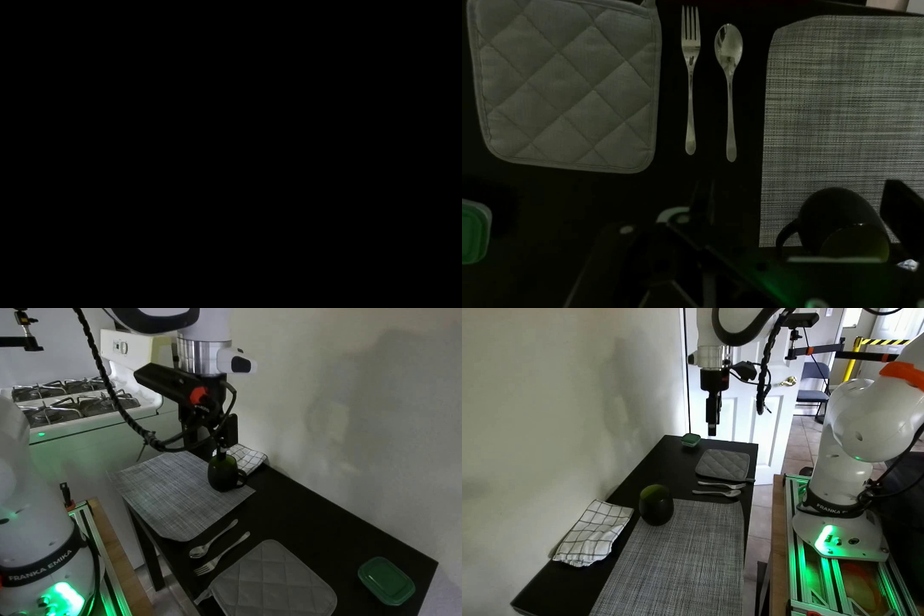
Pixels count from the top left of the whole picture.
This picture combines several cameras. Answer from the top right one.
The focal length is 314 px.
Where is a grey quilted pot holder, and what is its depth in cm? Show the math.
Location: (569, 86)
Edge pixels: (474, 86), (658, 86)
Span in the image = 658 - 474 = 184 px
Real span ≈ 21.4 cm
Depth = focal length · real span / span in the image = 314 · 21.4 / 184 = 36.5 cm
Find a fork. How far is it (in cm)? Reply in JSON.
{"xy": [691, 94], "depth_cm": 39.3}
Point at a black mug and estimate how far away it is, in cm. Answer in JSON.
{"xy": [830, 218], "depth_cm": 37.4}
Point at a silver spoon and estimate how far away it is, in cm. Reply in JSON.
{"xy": [730, 94], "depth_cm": 39.5}
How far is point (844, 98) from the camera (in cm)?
41.1
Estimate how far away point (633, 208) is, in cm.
44.4
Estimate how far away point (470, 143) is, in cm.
39.5
